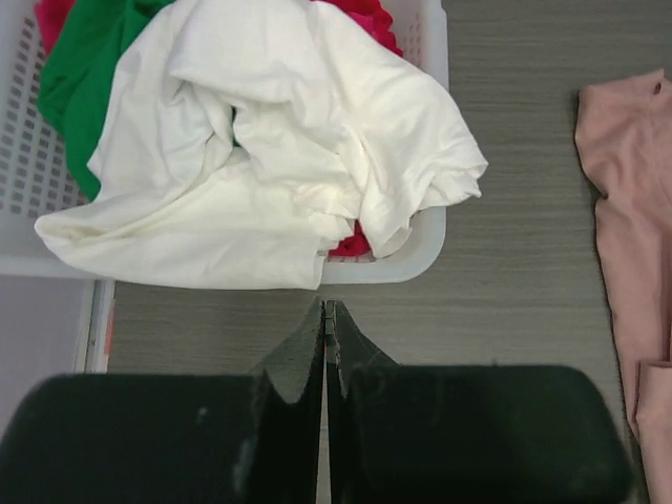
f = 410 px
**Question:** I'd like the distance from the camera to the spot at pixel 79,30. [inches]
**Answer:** 12.1

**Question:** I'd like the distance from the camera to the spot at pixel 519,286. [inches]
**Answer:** 14.5

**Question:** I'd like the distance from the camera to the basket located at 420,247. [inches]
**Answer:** 10.7

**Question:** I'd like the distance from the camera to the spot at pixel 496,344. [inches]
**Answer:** 14.1

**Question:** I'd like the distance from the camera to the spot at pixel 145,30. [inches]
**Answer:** 10.6

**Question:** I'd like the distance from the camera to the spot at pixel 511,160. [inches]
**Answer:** 15.3

